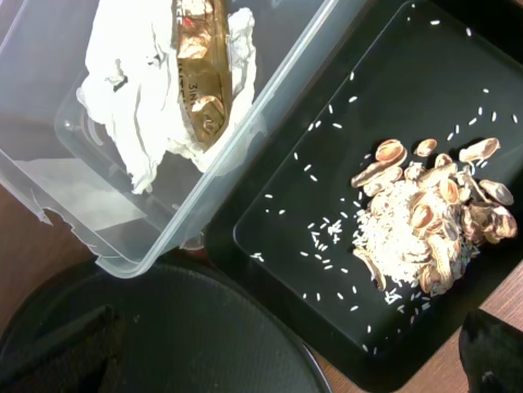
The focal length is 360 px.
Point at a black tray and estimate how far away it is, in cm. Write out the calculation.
Position in the image: (425, 67)
Edges: (316, 81), (522, 257)
Size in the image = √((522 − 316)² + (257 − 81)²) = 271 px
True size ≈ 19.7 cm
Depth = focal length × true size / size in the image = 360 × 19.7 / 271 = 26.2 cm
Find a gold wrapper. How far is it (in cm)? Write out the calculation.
Position in the image: (202, 16)
Edges: (179, 74), (229, 71)
Size in the image = √((229 − 179)² + (74 − 71)²) = 50 px
True size ≈ 3.8 cm
Depth = focal length × true size / size in the image = 360 × 3.8 / 50 = 27.4 cm
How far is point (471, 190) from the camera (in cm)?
26.4
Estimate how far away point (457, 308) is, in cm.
25.9
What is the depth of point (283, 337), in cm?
30.7
